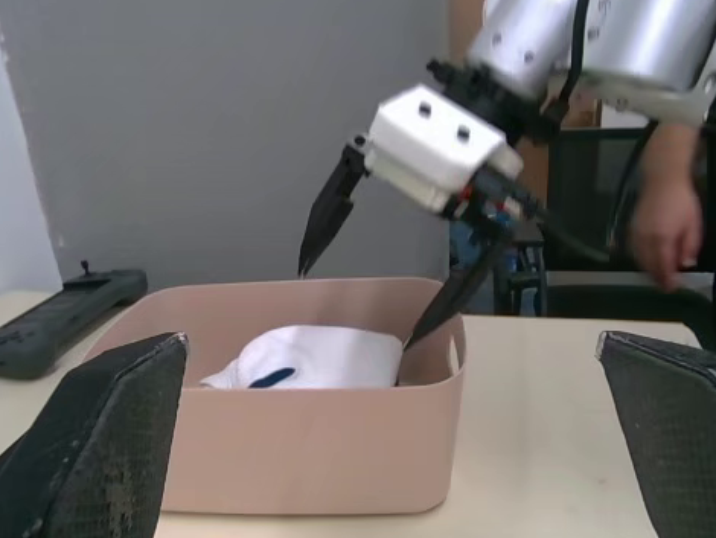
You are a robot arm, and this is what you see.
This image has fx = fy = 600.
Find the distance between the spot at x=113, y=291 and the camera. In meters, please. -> 0.668
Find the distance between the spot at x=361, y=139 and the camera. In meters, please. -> 0.326
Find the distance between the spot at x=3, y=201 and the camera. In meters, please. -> 0.750
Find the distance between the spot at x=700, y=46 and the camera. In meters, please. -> 0.279
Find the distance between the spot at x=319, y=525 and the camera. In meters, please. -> 0.347
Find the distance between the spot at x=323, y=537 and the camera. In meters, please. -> 0.337
